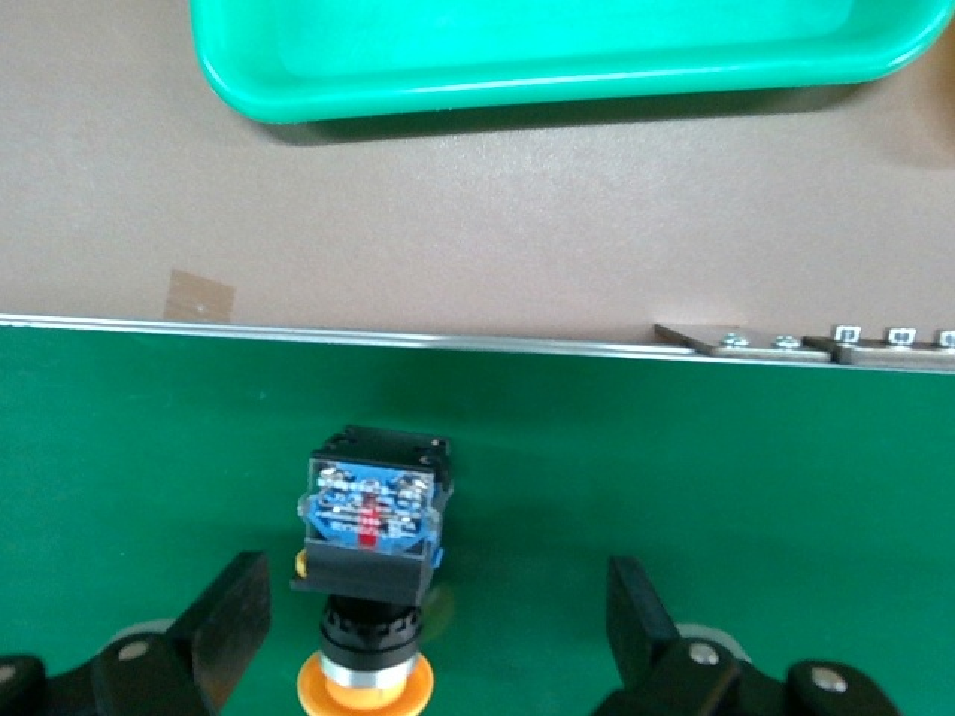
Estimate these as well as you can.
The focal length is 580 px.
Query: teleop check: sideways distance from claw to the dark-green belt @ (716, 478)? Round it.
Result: right 8 cm
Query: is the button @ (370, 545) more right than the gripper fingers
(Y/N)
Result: N
